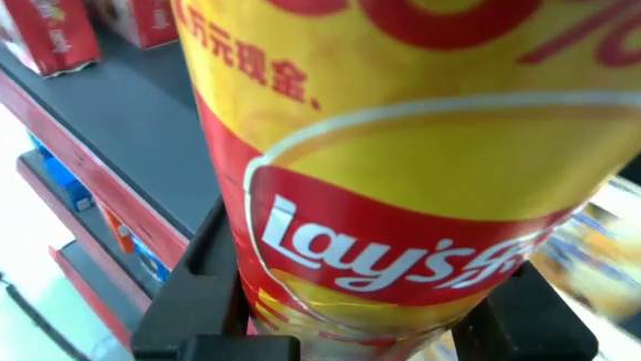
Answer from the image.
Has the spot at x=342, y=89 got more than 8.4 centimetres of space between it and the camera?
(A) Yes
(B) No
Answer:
B
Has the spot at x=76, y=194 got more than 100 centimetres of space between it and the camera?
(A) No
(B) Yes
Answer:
A
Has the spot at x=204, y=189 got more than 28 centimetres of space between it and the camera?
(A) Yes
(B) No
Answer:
A
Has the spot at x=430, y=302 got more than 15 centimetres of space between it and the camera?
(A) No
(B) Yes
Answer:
A
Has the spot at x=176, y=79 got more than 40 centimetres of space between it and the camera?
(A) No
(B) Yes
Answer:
B
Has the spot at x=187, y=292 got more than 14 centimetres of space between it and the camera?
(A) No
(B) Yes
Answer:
A
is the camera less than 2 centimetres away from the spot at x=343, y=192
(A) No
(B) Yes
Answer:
A
